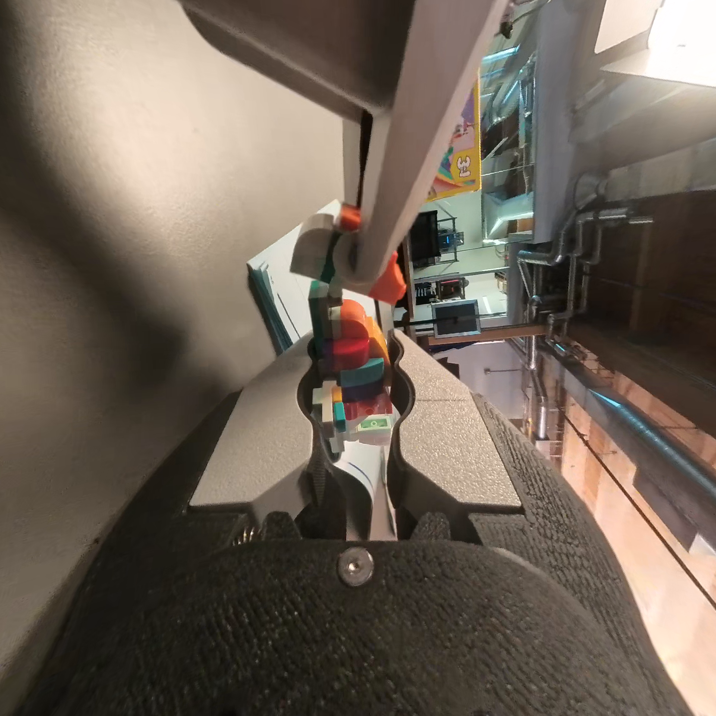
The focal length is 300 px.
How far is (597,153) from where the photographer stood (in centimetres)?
384.7

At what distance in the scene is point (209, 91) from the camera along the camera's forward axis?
0.11m

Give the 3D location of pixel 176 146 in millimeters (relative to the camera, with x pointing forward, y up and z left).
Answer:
(89, 63, 54)

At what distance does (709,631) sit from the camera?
3059mm

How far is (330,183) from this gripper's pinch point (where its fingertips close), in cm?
15.9

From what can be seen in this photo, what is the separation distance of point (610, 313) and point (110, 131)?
5328 mm

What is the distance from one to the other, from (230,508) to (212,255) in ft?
0.26

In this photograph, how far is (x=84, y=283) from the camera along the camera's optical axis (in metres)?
0.06

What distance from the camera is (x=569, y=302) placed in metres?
4.39

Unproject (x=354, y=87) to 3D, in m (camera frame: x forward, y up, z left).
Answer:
(0.055, 0.049, 0.001)

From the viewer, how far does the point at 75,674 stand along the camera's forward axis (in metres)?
0.04

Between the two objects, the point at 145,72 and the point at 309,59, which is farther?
the point at 145,72

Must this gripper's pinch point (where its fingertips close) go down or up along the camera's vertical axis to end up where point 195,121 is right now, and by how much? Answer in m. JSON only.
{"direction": "up", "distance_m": 0.063}

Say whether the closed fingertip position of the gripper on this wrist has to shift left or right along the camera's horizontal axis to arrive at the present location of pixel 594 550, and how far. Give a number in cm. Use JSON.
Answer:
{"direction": "right", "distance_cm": 4.4}

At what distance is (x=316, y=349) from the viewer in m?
0.11

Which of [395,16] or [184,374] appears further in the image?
[184,374]

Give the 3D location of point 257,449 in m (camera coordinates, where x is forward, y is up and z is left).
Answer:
(0.076, -0.023, 0.025)

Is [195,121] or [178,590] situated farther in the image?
[195,121]

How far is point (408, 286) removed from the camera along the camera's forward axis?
2194 millimetres

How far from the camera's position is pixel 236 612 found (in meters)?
0.04

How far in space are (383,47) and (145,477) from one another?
0.10m

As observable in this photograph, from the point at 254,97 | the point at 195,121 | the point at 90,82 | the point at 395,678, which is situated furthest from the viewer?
the point at 254,97

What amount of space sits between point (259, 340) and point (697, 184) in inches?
141.43

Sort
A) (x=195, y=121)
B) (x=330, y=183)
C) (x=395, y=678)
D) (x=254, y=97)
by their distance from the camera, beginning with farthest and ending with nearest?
(x=330, y=183), (x=254, y=97), (x=195, y=121), (x=395, y=678)

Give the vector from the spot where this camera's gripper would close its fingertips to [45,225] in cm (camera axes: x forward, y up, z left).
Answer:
(-9.7, 1.1, 5.8)

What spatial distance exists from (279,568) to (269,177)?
0.512 ft
